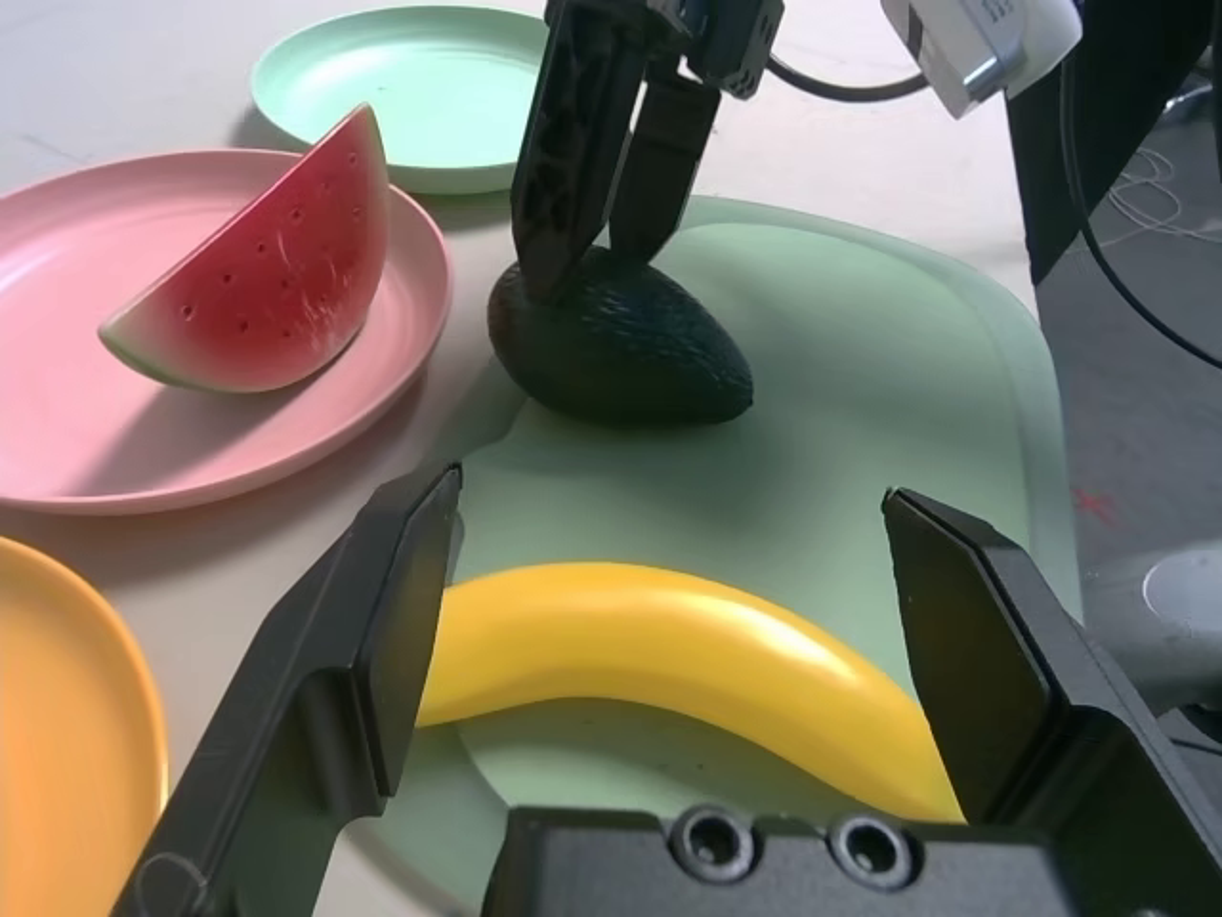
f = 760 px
- Counting sideways only, which of the watermelon wedge or the dark green toy avocado sits farther from the left side of the frame?
- The dark green toy avocado
- If this photo were rotated 90 degrees counterclockwise, would the banana end up below or above the watermelon wedge?
- Above
- If paint floods the photo upward from the bottom, does the banana stay clear of it longer than the watermelon wedge?
- No
